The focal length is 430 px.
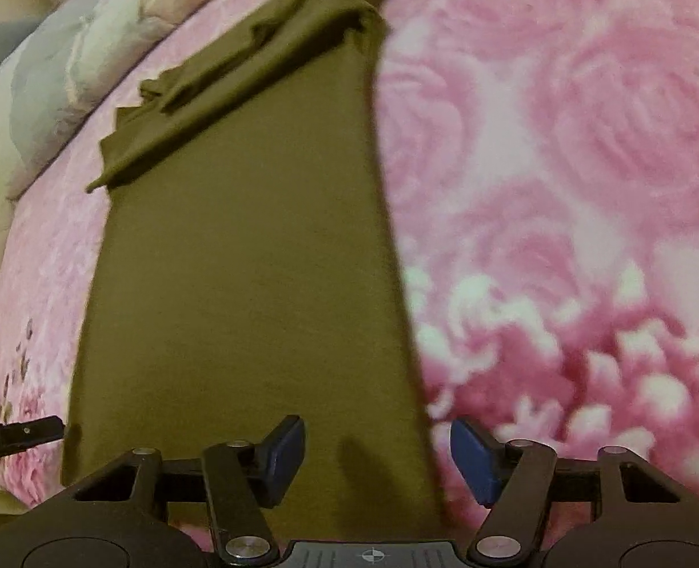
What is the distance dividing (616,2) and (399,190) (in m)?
0.181

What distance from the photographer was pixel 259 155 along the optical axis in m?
0.288

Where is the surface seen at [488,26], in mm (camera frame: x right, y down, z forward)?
(82, -161, 217)

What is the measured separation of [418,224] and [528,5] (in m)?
0.165

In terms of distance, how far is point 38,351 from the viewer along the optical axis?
506mm

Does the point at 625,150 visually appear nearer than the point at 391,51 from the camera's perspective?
Yes

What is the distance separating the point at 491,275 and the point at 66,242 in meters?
0.628

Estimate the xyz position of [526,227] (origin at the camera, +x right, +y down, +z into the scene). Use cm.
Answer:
(7.5, -2.5, 17.1)

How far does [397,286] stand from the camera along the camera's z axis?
0.193m

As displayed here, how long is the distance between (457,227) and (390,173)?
0.053 m

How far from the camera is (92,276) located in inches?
17.04

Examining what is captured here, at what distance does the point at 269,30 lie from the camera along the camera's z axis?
338 mm

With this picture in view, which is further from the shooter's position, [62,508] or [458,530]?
[458,530]

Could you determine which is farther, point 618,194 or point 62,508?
point 618,194

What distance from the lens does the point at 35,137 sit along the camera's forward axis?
756mm

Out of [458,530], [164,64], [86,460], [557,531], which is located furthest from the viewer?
[164,64]

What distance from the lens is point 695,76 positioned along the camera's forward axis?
0.449 feet

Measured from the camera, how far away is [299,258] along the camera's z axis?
0.752ft

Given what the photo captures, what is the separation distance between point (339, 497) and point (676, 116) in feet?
0.764

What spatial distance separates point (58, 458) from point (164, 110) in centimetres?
41.5

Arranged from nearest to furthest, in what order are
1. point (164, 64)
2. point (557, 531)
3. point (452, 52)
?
point (557, 531)
point (452, 52)
point (164, 64)

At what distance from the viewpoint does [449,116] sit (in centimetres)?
21.1

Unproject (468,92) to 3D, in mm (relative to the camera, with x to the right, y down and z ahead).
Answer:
(63, -105, 209)
